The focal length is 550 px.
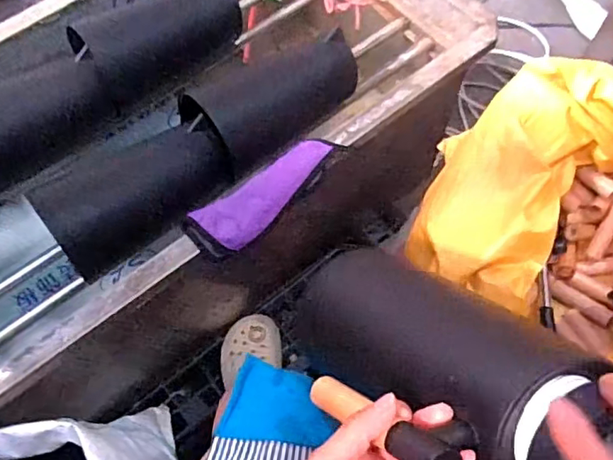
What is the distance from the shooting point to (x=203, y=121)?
0.738 metres

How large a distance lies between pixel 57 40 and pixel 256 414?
674mm

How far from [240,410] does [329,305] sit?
0.414ft

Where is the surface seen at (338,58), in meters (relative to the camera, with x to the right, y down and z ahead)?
(0.044, -0.237, 0.788)

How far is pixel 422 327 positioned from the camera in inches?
17.86

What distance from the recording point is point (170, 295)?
0.891 meters

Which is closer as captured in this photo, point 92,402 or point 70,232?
point 70,232

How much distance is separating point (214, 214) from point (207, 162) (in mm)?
121

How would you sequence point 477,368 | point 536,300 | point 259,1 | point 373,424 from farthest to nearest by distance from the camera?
point 259,1 > point 536,300 > point 477,368 > point 373,424

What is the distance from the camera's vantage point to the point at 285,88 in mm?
756

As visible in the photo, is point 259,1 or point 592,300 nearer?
point 592,300

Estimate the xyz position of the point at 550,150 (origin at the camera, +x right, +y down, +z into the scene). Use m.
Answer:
(0.276, -0.088, 0.632)

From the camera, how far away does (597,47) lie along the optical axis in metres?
0.723

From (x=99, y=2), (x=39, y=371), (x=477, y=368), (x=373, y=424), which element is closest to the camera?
(x=373, y=424)

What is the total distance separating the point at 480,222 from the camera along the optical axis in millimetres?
629

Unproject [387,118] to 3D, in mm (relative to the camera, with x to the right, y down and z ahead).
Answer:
(107, -144, 737)

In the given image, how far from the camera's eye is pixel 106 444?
2.057ft

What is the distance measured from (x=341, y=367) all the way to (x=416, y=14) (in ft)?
2.087

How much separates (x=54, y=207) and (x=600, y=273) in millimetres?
695

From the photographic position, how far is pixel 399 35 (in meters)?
0.942

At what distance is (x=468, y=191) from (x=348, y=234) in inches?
16.88

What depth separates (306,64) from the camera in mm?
782

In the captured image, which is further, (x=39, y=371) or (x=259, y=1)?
(x=259, y=1)
